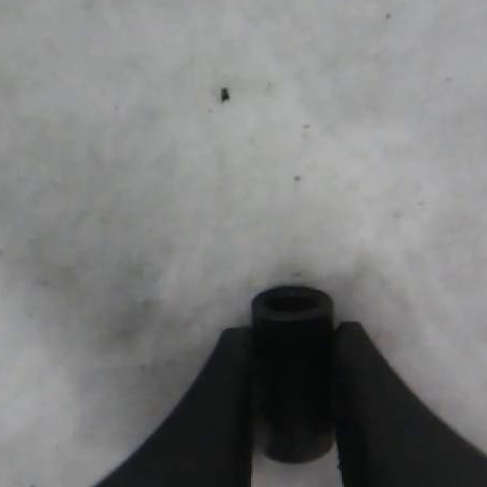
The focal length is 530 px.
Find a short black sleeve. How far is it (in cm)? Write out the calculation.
Position in the image: (293, 373)
Edges: (292, 286), (292, 462)
Size in the image = 462 - 286 = 176 px
True size ≈ 3.7 cm
Depth = focal length * true size / size in the image = 530 * 3.7 / 176 = 11.1 cm
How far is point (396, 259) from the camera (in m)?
0.13
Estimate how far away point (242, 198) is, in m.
0.12
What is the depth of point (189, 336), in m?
0.13
